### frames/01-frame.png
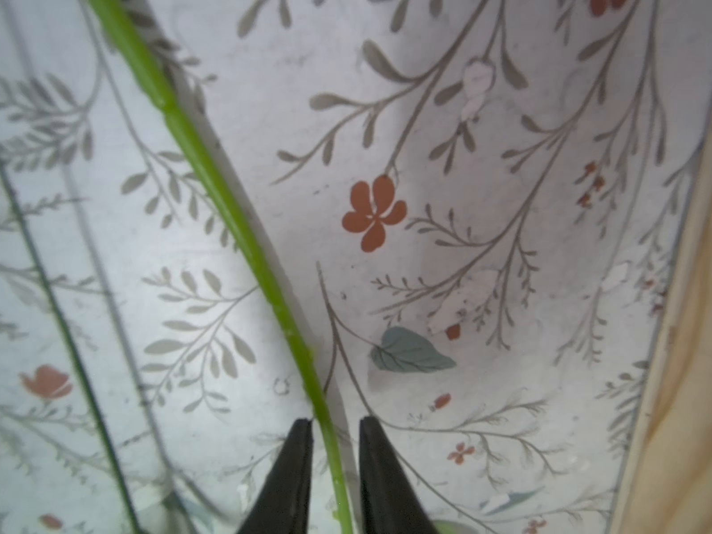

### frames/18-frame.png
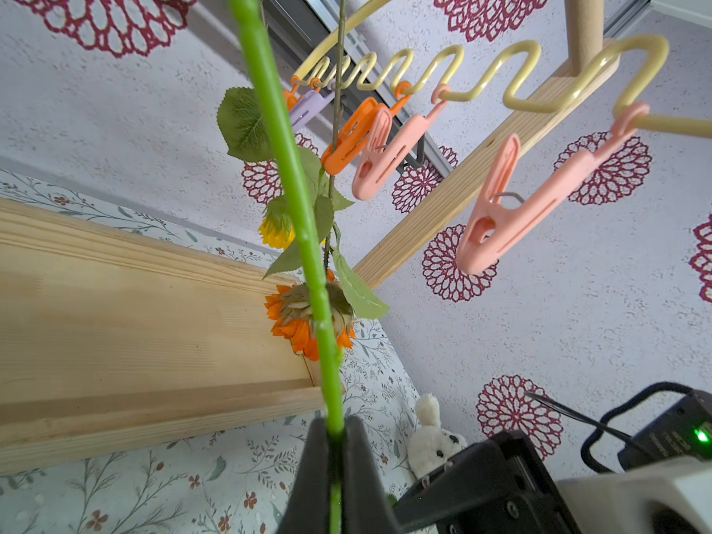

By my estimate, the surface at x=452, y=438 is 562 mm from the camera.
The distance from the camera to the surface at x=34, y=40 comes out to 328 mm.
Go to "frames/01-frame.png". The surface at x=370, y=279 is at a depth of 91 mm.
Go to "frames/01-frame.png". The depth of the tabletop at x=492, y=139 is 83 mm.
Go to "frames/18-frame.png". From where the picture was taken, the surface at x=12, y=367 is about 250 mm away.
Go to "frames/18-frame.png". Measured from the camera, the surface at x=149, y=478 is 279 mm away.
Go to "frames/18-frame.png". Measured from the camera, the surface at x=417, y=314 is 897 mm away.
